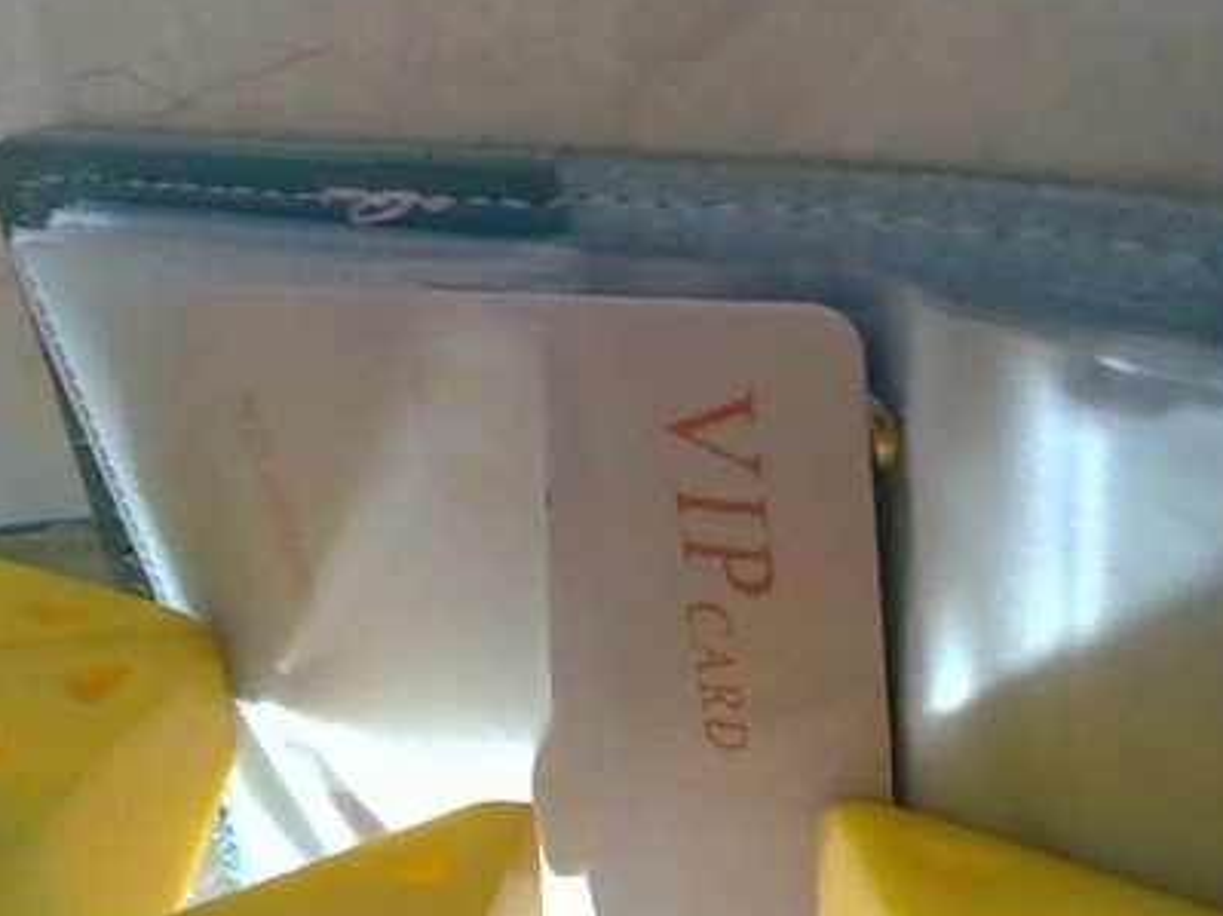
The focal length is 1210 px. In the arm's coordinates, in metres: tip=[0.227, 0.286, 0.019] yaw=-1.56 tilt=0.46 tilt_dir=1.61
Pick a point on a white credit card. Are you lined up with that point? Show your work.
White credit card: at (724, 592)
Spot straight below the gripper: (697, 838)
Error right in the picture: about 0.002 m
Error up in the picture: about 0.024 m
Picture right, in the arm's axes = (cos(yaw), sin(yaw)) = (cos(-1.56), sin(-1.56)) = (0.011, -1.000)
Picture up, in the arm's axes = (-sin(yaw), cos(yaw)) = (1.000, 0.011)
Move = error right * picture right + error up * picture up = 0.002 * (0.011, -1.000) + 0.024 * (1.000, 0.011) = (0.024, -0.002) m
Goal = tip + move = (0.227, 0.286) + (0.024, -0.002) = (0.251, 0.284) m
Length of the move = sqrt(0.024^2 + (-0.002)^2) = 0.024 m
Lined up (within 0.02 m)? 0.024 >= 0.02, so no
